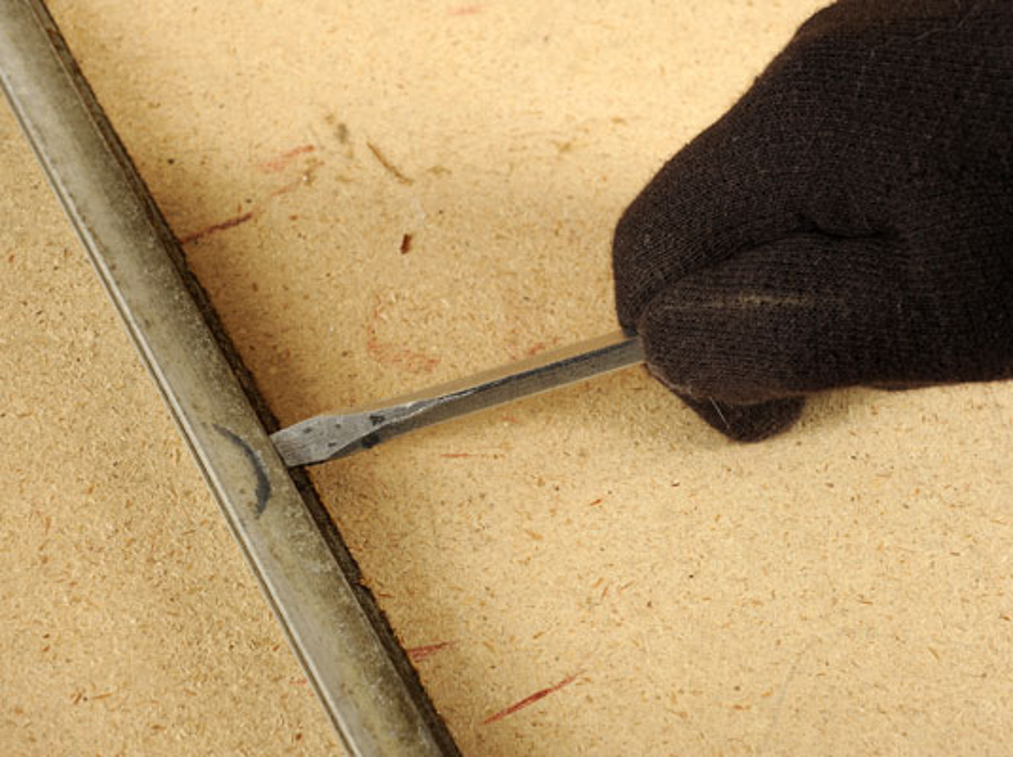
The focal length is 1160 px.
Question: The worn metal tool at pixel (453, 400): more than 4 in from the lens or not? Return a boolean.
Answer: true

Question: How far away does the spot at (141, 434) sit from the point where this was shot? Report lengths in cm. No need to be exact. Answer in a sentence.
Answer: The range from the camera to the spot at (141, 434) is 25 cm.

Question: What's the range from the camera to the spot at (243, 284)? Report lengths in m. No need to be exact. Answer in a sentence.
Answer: The estimated depth of the spot at (243, 284) from the camera is 0.26 m.

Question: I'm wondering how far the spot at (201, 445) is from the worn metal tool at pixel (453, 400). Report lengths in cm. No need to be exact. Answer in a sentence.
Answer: A string stretched from the worn metal tool at pixel (453, 400) to the spot at (201, 445) would measure 5 cm.

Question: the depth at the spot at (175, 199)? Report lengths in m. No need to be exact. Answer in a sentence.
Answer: The spot at (175, 199) appears at a camera distance of 0.26 m.

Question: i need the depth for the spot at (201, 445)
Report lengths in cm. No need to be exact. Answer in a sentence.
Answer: The depth of the spot at (201, 445) is 23 cm.

